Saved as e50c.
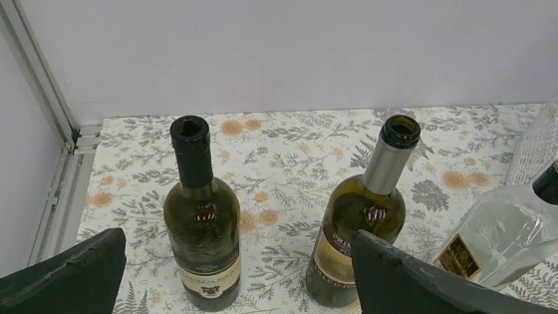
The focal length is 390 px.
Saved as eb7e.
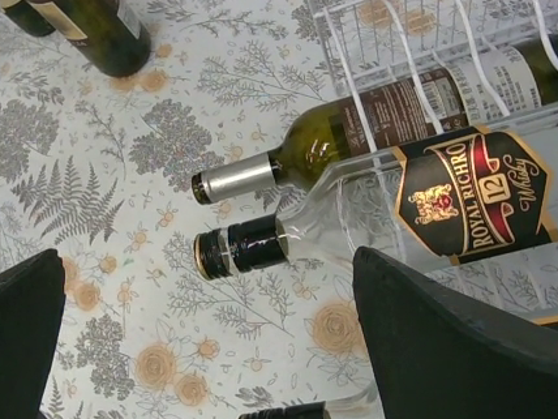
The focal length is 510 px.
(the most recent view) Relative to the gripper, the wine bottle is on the right.
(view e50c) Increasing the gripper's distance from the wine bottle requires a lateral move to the left.
